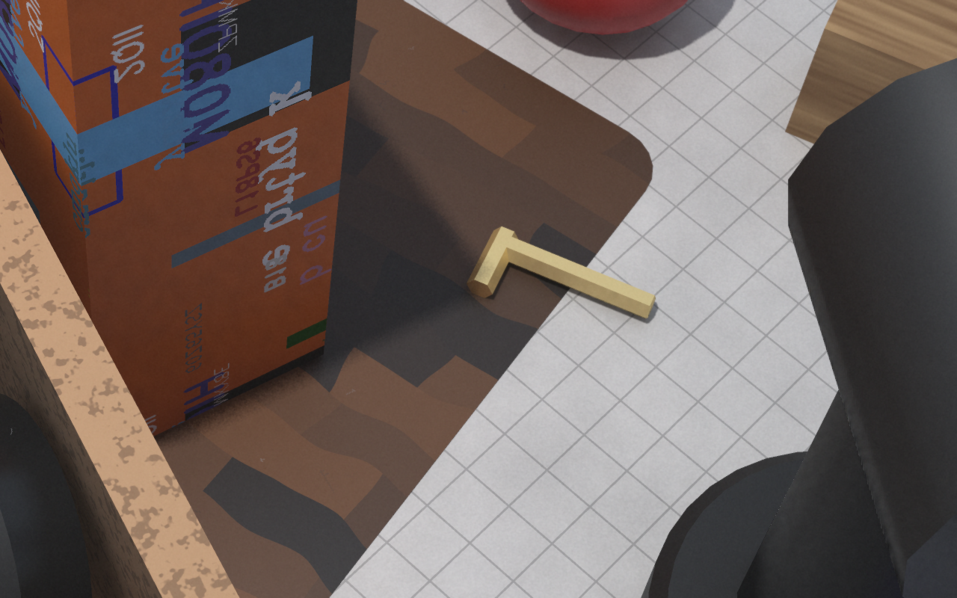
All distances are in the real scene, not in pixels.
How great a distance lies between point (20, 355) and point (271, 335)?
10.9 centimetres

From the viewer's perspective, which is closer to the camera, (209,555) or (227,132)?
(209,555)

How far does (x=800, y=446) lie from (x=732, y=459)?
0.063 ft

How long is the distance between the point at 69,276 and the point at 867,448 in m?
0.195

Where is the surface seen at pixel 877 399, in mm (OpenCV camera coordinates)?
(70, 18, 382)

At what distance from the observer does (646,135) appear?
0.624 meters

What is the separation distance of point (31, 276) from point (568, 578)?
175 mm

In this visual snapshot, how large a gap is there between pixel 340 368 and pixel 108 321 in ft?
0.297

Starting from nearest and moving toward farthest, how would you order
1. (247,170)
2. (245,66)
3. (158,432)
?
(245,66) < (247,170) < (158,432)

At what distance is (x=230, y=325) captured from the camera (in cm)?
53.0

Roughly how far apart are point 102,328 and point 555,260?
143mm

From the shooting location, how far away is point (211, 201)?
48.0 centimetres

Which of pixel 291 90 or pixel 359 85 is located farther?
pixel 359 85

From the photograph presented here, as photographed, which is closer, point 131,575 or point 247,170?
point 131,575

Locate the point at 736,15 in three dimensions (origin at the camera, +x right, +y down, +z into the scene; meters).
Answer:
(0.078, -0.085, 0.652)

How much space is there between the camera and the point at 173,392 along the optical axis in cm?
54.1

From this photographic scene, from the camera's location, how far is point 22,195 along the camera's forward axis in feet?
1.463

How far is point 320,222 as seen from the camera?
1.691 feet

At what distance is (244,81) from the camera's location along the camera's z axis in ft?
1.477

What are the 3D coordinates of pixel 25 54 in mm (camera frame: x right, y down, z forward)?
(-92, -50, 441)

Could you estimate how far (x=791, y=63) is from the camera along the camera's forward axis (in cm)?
64.4

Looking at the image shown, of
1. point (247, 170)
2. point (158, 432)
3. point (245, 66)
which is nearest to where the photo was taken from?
point (245, 66)

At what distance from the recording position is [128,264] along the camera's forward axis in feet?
1.580
